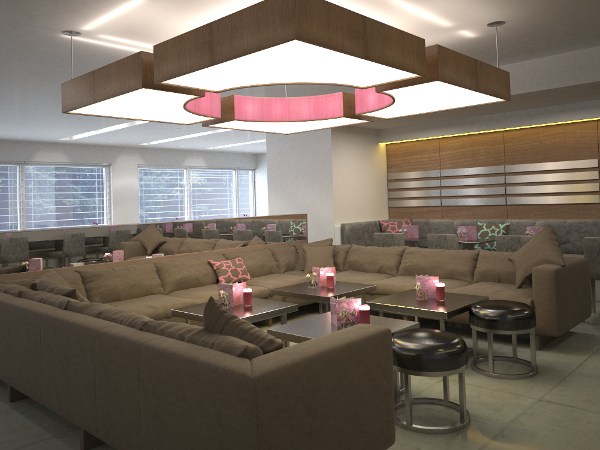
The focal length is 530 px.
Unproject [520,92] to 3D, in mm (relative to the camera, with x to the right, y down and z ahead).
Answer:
(2223, -1333, 5250)

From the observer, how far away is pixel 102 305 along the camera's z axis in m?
2.88

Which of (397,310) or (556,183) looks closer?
(397,310)

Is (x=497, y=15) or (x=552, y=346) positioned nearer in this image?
(x=497, y=15)

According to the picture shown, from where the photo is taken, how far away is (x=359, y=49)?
262 cm

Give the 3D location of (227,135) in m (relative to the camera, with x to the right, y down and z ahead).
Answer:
(-1.42, -1.76, 10.28)

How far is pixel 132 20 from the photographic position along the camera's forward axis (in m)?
3.68

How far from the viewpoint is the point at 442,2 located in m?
3.53

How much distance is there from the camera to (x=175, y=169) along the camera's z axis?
13.0m

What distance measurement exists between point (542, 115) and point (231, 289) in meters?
4.39

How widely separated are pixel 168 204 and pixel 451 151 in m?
7.72

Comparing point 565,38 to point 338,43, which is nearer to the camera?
point 338,43

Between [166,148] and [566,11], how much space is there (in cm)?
1010

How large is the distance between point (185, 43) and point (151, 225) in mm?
2535

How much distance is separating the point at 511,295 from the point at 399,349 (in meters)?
1.75

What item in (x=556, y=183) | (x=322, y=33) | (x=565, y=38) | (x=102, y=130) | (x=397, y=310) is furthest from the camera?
(x=102, y=130)

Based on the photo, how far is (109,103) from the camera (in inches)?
146

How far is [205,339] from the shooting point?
2.13 m

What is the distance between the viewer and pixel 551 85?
16.6 ft

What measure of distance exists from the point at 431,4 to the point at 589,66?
7.15 ft

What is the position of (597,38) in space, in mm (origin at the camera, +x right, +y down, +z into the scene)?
(2597, -1622, 4502)

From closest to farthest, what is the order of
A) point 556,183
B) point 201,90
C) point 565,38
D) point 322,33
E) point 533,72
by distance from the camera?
1. point 322,33
2. point 201,90
3. point 565,38
4. point 533,72
5. point 556,183

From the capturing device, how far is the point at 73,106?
3.81m
